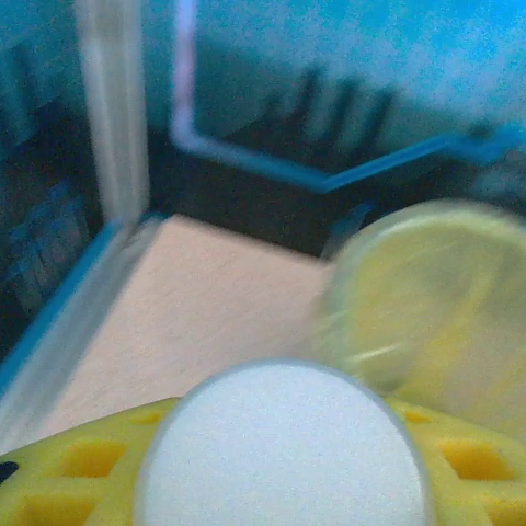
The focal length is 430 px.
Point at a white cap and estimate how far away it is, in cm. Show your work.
Location: (275, 443)
Opposite edges: (152, 443), (412, 443)
Span in pixels = 412 − 152 = 260 px
Actual span ≈ 3.4 cm
Distance = focal length × actual span / span in pixels = 430 × 3.4 / 260 = 5.6 cm
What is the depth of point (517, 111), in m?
0.446
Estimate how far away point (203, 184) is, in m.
0.619
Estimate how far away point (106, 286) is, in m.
0.586
